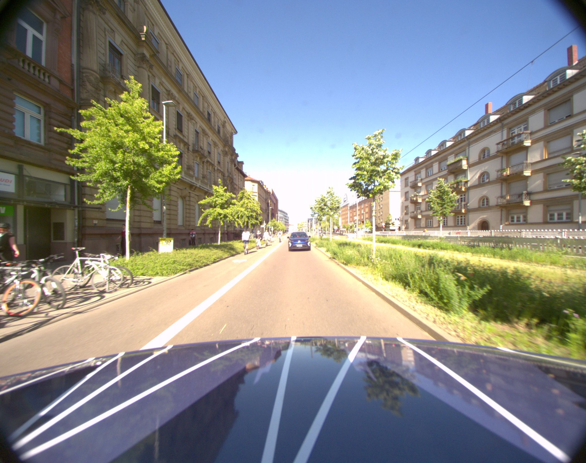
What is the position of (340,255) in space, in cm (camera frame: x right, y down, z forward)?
(227, 104, 998)

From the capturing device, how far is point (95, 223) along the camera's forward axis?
1105 centimetres

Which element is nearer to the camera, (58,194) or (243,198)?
(58,194)

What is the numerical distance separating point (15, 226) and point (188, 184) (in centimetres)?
1303

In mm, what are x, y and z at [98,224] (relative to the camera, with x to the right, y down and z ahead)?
(-10717, -489, 11246)

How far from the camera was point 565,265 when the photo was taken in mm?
8768

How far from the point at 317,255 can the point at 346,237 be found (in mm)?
34279

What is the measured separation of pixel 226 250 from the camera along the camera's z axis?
47.9 feet

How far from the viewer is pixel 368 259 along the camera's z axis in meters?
8.84

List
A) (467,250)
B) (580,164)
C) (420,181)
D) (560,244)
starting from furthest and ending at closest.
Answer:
(420,181) → (467,250) → (560,244) → (580,164)

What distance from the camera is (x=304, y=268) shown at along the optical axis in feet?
31.2

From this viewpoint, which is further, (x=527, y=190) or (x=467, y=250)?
(x=527, y=190)

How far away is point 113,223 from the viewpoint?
12.7m

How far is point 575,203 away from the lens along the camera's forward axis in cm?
1819

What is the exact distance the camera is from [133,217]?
45.7ft

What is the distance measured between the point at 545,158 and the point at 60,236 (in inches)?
1511

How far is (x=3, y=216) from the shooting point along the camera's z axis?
25.4 ft

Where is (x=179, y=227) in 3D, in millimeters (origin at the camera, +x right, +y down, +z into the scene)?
(-10905, -557, 19603)

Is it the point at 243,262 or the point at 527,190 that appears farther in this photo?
the point at 527,190

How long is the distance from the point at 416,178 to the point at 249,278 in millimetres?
46211

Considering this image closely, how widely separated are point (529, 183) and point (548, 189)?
173cm

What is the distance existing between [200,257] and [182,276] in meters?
2.68

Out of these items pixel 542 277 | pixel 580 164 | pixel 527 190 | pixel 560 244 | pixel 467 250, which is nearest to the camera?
pixel 542 277
